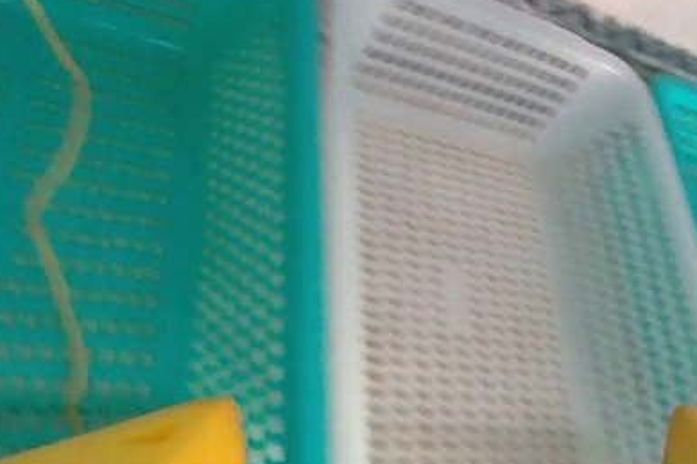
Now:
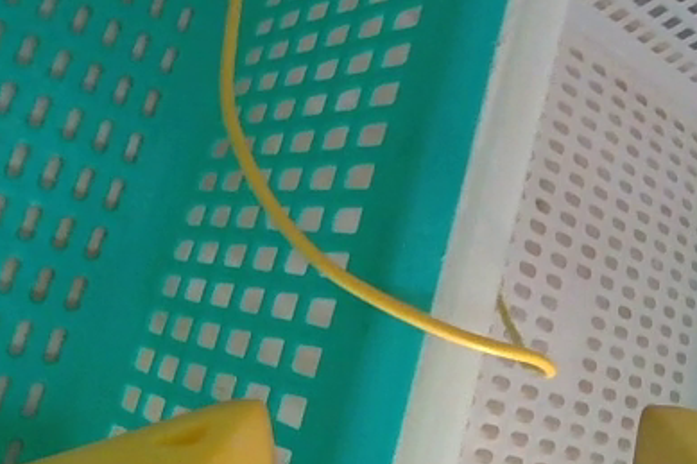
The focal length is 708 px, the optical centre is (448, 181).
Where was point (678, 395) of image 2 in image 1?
[551, 323]
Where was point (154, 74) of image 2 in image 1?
[158, 209]
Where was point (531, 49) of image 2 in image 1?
[341, 120]
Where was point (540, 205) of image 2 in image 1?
[410, 227]
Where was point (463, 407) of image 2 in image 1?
[356, 279]
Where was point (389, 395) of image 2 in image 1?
[317, 276]
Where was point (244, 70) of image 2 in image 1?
[207, 192]
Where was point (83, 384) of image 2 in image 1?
[169, 376]
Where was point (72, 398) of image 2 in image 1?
[166, 385]
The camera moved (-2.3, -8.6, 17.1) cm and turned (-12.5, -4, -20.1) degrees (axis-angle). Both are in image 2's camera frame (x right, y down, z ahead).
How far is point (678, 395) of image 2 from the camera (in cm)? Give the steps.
Same point in image 1: (551, 323)
Lens distortion: small
With the camera's turn undone = (551, 323) rotated by (12.5, 4, 20.1) degrees = (570, 205)
Disparity in y = 205 - 395 = -190 px
Pixels from centre = 205 - 181 = 24 px
Depth = (focal length * move down - pixels from centre * move ahead) / disparity = (708 * (-8.6) - 24 * 17.1) / (-190) = (-6088.8 - 410.4) / (-190) = -6499.2 / (-190) = 34.2 cm
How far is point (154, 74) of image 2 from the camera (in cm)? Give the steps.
Same point in image 1: (158, 209)
Lens distortion: small
With the camera's turn undone = (158, 209) rotated by (12.5, 4, 20.1) degrees = (241, -37)
Disparity in y = -37 - 74 = -111 px
Pixels from centre = -37 - 181 = -218 px
Depth = (focal length * move down - pixels from centre * move ahead) / disparity = (708 * (-8.6) - (-218) * 17.1) / (-111) = (-6088.8 - (-3727.8)) / (-111) = -2361 / (-111) = 21.3 cm
